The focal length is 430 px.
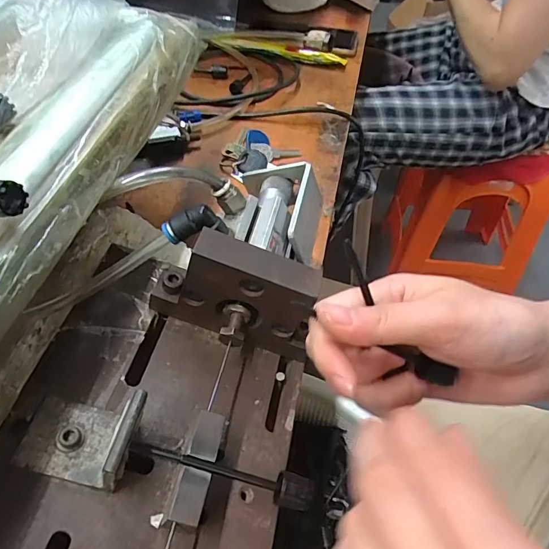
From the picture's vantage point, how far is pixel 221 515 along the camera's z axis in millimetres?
220

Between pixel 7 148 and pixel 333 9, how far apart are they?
0.700 m

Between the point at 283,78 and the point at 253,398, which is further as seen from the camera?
the point at 283,78

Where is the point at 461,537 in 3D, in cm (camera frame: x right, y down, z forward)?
(5.1, 7.2, 11.8)

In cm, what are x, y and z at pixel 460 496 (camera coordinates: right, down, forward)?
(5.3, 6.3, 12.4)

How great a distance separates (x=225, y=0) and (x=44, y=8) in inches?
17.92

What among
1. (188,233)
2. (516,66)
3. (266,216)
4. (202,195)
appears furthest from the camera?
(516,66)

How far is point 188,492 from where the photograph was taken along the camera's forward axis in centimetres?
19.4

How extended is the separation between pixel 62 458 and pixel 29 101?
0.193 m

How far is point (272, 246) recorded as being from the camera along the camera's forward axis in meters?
0.253

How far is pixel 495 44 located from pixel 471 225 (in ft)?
2.876

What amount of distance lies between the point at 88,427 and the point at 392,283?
170 mm

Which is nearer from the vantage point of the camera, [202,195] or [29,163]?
[29,163]

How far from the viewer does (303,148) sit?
1.559ft

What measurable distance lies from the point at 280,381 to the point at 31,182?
0.176m

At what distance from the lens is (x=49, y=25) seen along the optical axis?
0.243 m

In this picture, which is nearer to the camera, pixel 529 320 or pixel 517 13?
pixel 529 320

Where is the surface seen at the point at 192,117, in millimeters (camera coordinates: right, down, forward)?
(-90, -174, 476)

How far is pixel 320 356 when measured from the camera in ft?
0.626

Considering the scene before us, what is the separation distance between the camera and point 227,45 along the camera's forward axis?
2.010 ft

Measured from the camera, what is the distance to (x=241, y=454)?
0.783 ft

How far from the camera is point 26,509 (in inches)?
7.76

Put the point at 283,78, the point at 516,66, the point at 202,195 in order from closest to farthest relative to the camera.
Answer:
the point at 202,195 → the point at 283,78 → the point at 516,66
